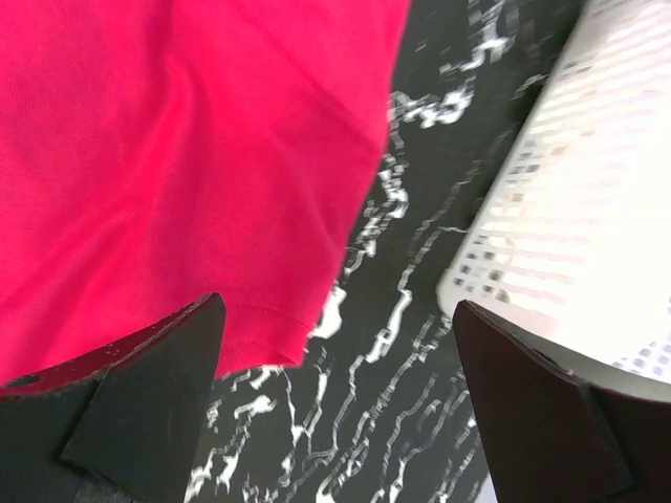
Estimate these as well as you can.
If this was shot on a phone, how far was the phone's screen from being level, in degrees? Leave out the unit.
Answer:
35
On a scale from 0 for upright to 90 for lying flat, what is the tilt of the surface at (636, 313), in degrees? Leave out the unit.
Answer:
79
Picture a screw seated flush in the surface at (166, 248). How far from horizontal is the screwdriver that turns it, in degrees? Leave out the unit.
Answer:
86
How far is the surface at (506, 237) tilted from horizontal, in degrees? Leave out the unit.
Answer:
86
